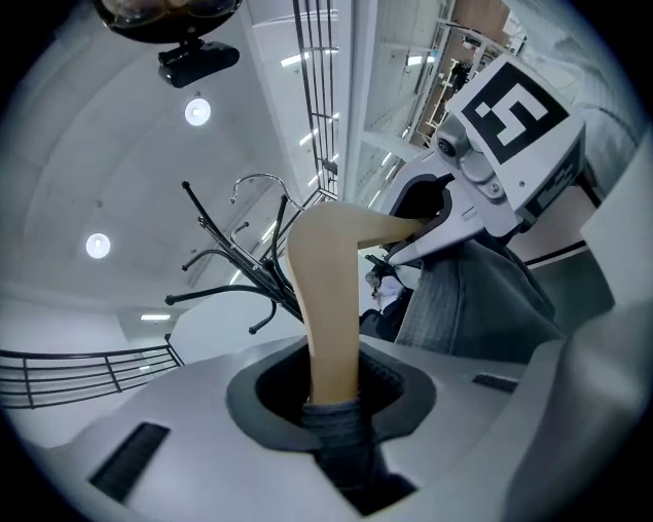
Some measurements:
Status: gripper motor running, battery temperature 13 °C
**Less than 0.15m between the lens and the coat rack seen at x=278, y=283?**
No.

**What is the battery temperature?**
13 °C

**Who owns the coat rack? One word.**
Unknown

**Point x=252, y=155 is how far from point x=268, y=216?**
About 2.95m.

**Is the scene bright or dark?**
Brightly lit

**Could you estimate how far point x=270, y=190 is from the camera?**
Roughly 6.12m.

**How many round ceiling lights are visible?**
Two round lights

